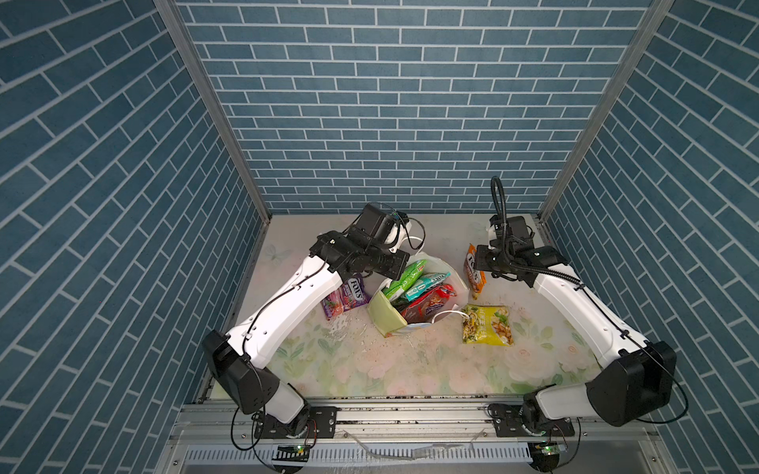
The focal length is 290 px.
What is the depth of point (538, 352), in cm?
88.0
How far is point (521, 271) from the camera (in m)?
0.574
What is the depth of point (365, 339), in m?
0.901
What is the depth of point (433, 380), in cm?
82.8
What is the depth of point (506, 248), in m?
0.614
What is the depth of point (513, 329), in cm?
92.6
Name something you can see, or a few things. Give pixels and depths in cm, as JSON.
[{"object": "aluminium base rail", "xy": [448, 436], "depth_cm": 74.6}]
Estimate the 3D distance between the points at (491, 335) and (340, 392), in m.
0.466
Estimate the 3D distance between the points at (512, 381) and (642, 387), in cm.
46.3
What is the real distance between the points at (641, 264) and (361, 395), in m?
0.843
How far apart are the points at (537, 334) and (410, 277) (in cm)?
46.5
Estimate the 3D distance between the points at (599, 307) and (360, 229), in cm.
42.6
